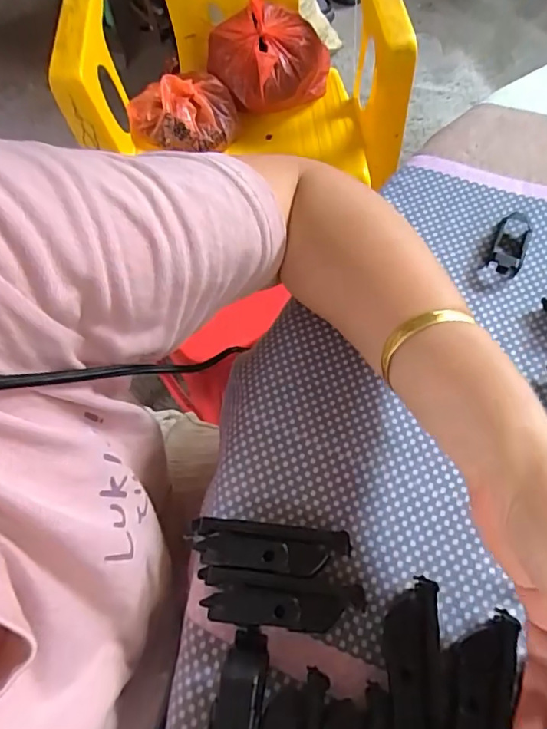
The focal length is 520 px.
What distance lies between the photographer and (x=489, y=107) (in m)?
0.391

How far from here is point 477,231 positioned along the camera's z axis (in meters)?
0.354

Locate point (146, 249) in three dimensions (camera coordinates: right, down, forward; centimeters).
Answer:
(-5.8, -5.4, 24.2)

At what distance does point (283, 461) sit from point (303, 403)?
1.43 inches

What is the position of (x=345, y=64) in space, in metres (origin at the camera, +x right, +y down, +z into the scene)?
(0.240, -1.003, 1.644)

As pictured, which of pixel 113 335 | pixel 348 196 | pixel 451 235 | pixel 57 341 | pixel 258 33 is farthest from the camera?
pixel 258 33

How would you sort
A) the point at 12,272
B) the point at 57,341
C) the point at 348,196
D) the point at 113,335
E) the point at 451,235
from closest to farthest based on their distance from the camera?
the point at 12,272 < the point at 57,341 < the point at 113,335 < the point at 348,196 < the point at 451,235

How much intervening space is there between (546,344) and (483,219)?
102 millimetres

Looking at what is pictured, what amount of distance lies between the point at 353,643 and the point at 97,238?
0.737ft

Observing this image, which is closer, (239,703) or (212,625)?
(239,703)

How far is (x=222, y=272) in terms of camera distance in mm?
273

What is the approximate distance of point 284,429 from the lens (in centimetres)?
31.2

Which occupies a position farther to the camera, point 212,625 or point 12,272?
point 212,625

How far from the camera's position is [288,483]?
0.299 meters

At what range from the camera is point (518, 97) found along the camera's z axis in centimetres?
42.1

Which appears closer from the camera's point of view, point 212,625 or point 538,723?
point 538,723

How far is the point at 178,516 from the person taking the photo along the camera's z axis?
1.406ft

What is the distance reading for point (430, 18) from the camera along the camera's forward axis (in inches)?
72.58

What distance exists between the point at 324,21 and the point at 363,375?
173.7 centimetres

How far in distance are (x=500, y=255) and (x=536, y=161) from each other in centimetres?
10.4

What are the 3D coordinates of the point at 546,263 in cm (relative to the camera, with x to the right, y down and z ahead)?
(18.5, -6.9, 33.8)

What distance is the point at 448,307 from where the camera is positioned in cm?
25.0

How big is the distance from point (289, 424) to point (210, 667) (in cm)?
12.4
